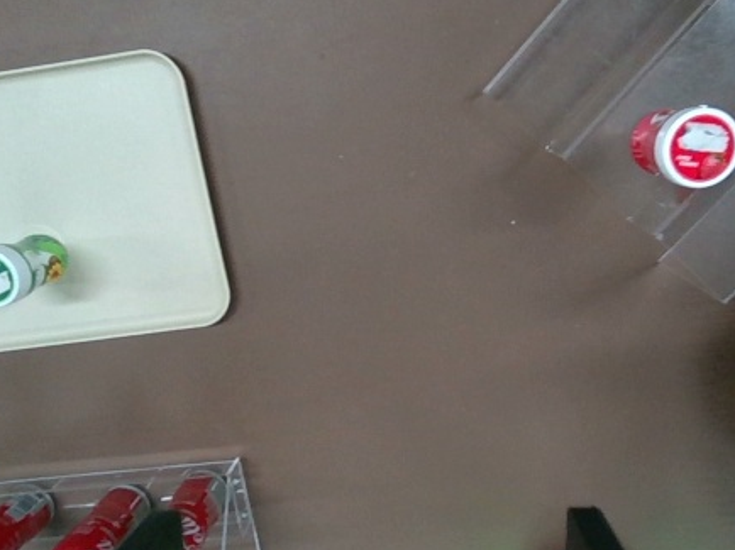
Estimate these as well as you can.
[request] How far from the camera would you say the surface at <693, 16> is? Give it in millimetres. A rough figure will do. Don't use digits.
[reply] Five hundred fifty-five millimetres
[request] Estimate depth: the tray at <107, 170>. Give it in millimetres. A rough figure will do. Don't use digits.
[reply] Six hundred forty-nine millimetres
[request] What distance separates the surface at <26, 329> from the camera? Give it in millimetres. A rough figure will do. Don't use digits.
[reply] Six hundred ninety-nine millimetres
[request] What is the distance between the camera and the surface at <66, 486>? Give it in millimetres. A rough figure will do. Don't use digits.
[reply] Seven hundred thirty-nine millimetres
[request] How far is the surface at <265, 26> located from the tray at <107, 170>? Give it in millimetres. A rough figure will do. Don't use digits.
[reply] Two hundred six millimetres
